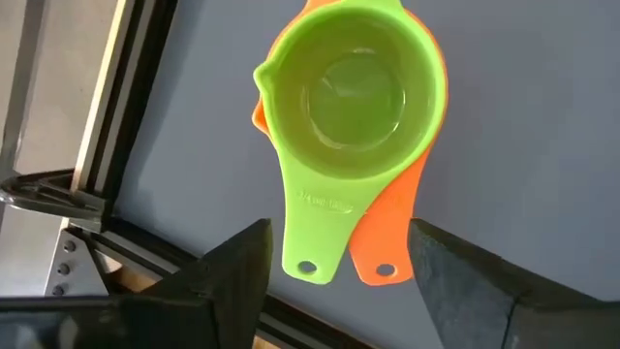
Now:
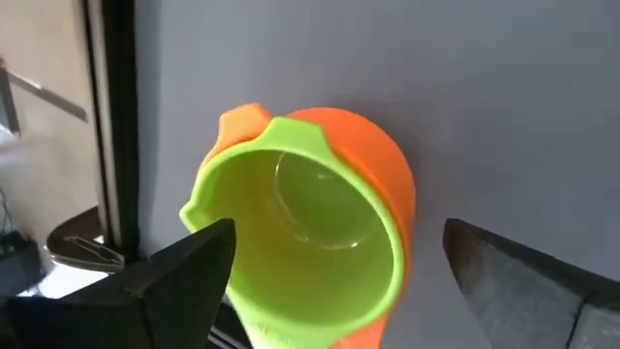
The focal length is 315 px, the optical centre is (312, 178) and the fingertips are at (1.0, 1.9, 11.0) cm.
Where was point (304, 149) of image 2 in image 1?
[383, 5]
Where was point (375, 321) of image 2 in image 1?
[417, 161]
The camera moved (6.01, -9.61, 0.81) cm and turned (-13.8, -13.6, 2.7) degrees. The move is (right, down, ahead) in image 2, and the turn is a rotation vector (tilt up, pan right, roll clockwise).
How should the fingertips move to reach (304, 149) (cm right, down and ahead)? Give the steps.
In image 1: (383, 5)
Lens distortion: small
Without the rotation = (383, 5) rotated by (13.8, 13.6, -2.7) degrees = (479, -143)
Parallax in y = -143 − 149 = -292 px
Pixels from centre = -143 − 178 = -321 px
Depth = (focal length × move down − pixels from centre × move ahead) / parallax = (315 × (-9.61) − (-321) × 0.81) / (-292) = (-3027.15 − (-260.01)) / (-292) = -2767.14 / (-292) = 9.5 cm
Right of the camera = (x − centre x) × depth / focal length = (304 − 312) × 9.5 / 315 = -0.2 cm
Down from the camera = (y − centre y) × depth / focal length = (149 − 178) × 9.5 / 315 = -0.9 cm
Offset = (right, down, depth) − fingertips = (-0.2, -0.9, 9.5) − (1.0, 1.9, 11.0) = (-1.2, -2.8, -1.5) cm
Between the fingers? no
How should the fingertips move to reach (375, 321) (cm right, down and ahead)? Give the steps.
In image 1: (417, 161)
Lens distortion: small
Without the rotation = (417, 161) rotated by (13.8, 13.6, -2.7) degrees = (514, 67)
Parallax in y = 67 − 321 = -254 px
Pixels from centre = 67 − 178 = -111 px
Depth = (focal length × move down − pixels from centre × move ahead) / parallax = (315 × (-9.61) − (-111) × 0.81) / (-254) = (-3027.15 − (-89.91)) / (-254) = -2937.24 / (-254) = 11.6 cm
Right of the camera = (x − centre x) × depth / focal length = (375 − 312) × 11.6 / 315 = 2.3 cm
Down from the camera = (y − centre y) × depth / focal length = (321 − 178) × 11.6 / 315 = 5.3 cm
Offset = (right, down, depth) − fingertips = (2.3, 5.3, 11.6) − (1.0, 1.9, 11.0) = (1.3, 3.4, 0.6) cm
Between the fingers? no
